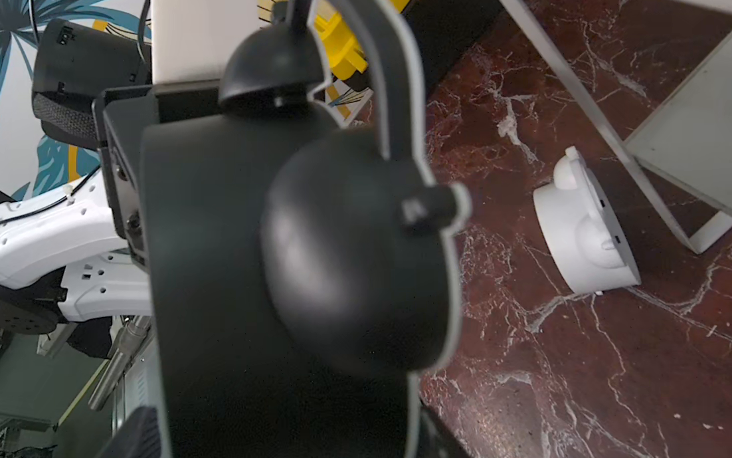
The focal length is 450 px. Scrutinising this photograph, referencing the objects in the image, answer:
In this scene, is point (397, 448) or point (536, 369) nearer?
point (397, 448)

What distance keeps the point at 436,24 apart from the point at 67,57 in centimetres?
44.2

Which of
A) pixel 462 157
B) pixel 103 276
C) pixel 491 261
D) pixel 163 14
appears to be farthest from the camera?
pixel 462 157

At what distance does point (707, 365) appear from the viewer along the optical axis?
1.241 feet

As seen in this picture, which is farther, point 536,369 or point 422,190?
point 536,369

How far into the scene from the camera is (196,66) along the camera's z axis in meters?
0.157

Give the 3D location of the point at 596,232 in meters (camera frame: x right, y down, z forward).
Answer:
(0.152, 0.000, 0.347)

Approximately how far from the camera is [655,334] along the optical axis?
1.315ft

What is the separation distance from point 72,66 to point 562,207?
1.148ft

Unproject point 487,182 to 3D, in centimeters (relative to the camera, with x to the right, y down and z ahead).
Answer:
(12.8, -5.1, 52.7)

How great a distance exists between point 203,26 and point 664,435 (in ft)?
1.317

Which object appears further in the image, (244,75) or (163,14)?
(163,14)

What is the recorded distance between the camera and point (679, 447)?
375 mm

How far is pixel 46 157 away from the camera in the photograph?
590mm

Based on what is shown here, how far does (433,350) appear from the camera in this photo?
0.069 m

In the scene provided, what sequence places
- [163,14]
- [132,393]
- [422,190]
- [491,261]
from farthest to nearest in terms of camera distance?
[132,393], [491,261], [163,14], [422,190]

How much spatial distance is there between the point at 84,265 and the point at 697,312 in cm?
52.2

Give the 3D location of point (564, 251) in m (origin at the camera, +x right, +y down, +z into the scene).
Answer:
(0.142, 0.013, 0.373)

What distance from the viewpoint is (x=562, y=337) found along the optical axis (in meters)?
0.438

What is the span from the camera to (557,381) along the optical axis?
43.0cm

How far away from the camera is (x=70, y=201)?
329 mm

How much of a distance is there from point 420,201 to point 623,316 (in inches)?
16.02

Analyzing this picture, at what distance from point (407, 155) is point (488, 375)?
1.416ft
